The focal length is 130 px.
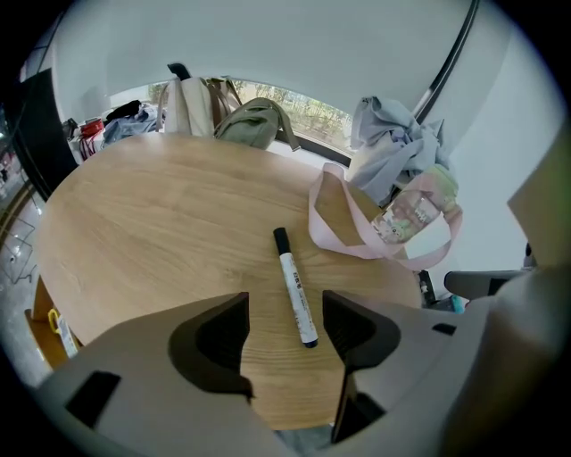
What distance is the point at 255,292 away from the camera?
0.139 meters

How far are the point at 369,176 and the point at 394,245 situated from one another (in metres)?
0.223

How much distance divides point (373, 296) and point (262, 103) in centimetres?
50.5

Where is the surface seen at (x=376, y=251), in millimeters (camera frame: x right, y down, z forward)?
(168, 44, 222)

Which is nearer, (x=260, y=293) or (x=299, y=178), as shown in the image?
(x=260, y=293)

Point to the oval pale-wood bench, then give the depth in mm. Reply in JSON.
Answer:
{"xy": [161, 214], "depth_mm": 154}

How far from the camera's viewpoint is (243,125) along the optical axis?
298mm

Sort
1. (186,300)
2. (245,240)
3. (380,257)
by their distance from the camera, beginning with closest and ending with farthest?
(186,300) < (245,240) < (380,257)

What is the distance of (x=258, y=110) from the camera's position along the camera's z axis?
0.940 feet

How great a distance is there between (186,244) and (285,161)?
0.306 m

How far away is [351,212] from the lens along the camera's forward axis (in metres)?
0.274

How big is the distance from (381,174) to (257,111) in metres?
0.374

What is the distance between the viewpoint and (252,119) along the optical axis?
28.7 centimetres

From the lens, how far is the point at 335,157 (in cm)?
63.5

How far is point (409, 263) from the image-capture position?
0.242 meters

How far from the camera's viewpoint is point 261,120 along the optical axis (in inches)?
11.60

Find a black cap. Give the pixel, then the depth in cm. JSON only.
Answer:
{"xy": [282, 240], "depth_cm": 17.3}

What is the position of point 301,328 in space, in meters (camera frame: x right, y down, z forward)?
(0.016, 0.105, 0.120)

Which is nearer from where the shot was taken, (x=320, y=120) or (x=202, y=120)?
(x=202, y=120)
